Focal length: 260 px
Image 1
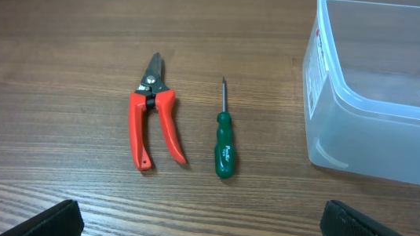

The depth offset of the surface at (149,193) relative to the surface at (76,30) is -17 centimetres.
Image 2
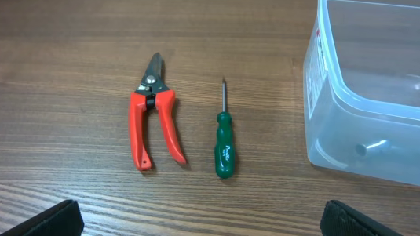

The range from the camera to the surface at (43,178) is 23 centimetres.
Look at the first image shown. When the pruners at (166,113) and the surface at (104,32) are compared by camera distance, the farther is the surface at (104,32).
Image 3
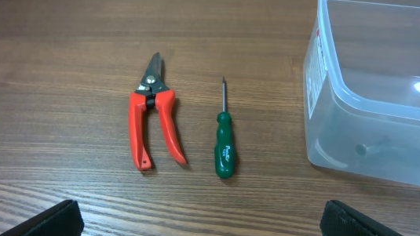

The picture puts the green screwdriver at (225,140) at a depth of 24 centimetres.
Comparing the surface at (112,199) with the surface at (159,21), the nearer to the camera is the surface at (112,199).
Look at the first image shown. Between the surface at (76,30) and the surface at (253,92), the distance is 30 centimetres.
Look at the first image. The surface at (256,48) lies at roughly 37 centimetres from the camera.
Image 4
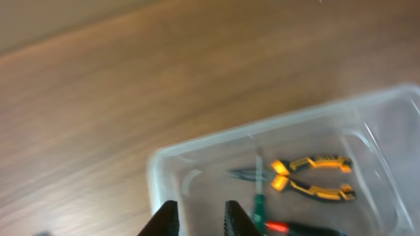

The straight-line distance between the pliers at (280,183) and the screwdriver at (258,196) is 3 centimetres.
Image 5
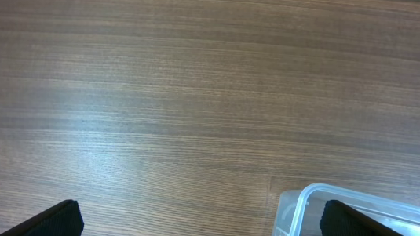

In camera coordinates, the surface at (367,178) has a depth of 33 centimetres.
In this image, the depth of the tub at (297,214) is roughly 22 centimetres.
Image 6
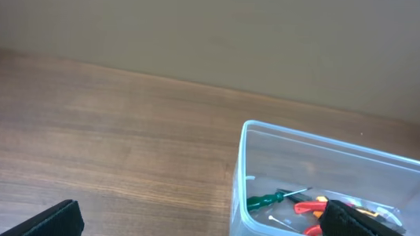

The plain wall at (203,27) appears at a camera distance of 59 centimetres.
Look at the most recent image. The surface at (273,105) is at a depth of 66 centimetres.
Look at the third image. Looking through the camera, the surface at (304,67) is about 32 centimetres away.
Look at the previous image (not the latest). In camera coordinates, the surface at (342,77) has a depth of 36 centimetres.
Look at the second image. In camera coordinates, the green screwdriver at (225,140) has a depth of 24 centimetres.
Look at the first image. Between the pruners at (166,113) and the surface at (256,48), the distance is 18 centimetres.
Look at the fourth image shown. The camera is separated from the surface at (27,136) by 38 centimetres.
